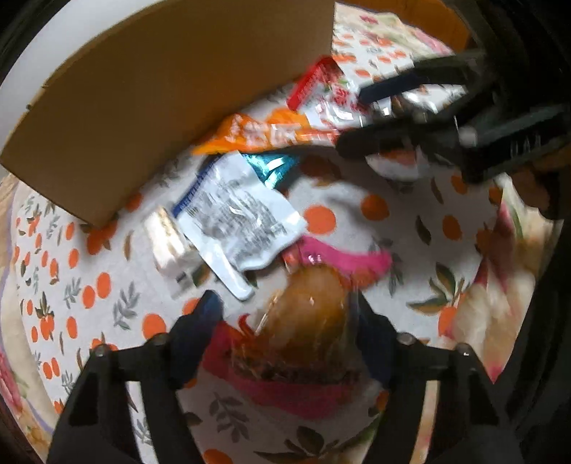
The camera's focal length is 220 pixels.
[INFO] camera depth of point (307, 100): 16.7 centimeters
[INFO] point (286, 362) camera depth: 10.0 centimeters
[INFO] point (280, 259) depth (from camera): 13.4 centimeters
[INFO] range point (434, 102) to point (307, 100): 17.1 centimeters
[INFO] point (359, 66) observed depth: 21.6 centimeters
